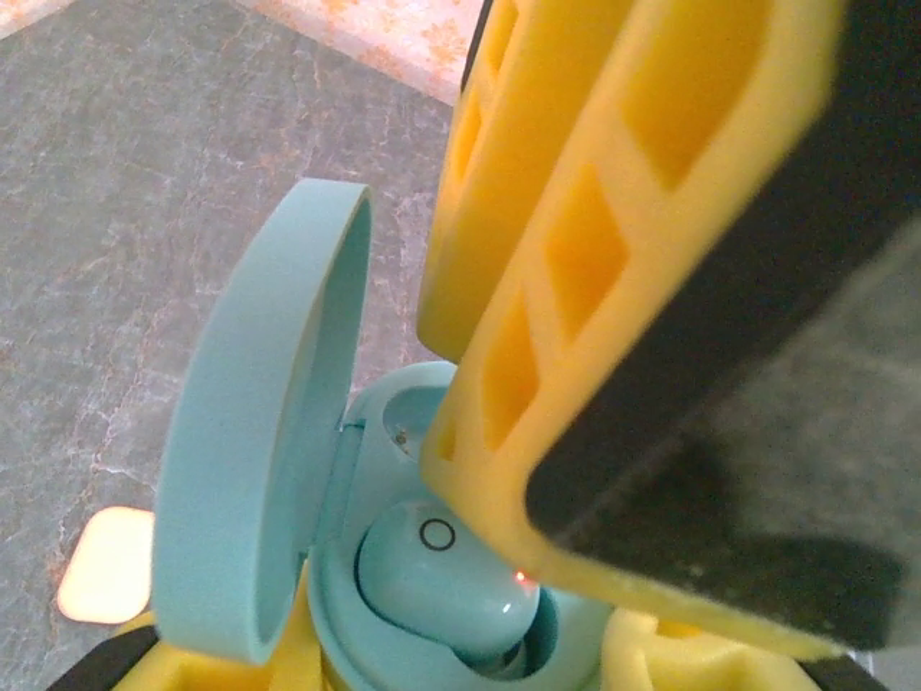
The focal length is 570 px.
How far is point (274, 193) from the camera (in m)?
0.502
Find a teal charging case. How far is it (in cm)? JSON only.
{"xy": [266, 359], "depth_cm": 4.5}
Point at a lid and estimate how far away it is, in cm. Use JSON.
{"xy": [251, 445], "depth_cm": 4.1}
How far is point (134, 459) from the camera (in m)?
0.356
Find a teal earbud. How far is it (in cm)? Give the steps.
Position in the image: (429, 576)
Edge pixels: (366, 536), (529, 626)
Size in the image = √((529 - 366)² + (626 - 536)²) = 186 px
Physical size ≈ 2.1 cm
Distance from the camera = focal length · physical size / size in the image = 570 · 2.1 / 186 = 6.4 cm
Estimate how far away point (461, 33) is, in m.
0.628
